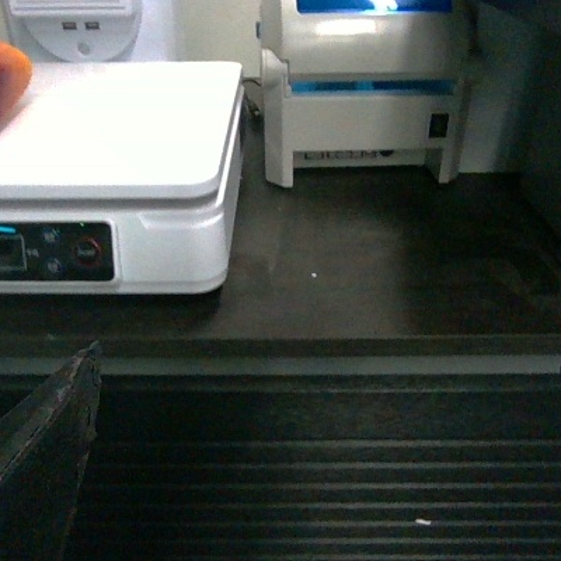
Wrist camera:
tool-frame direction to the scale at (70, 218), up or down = down
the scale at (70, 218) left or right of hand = left
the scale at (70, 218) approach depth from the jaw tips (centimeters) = 20
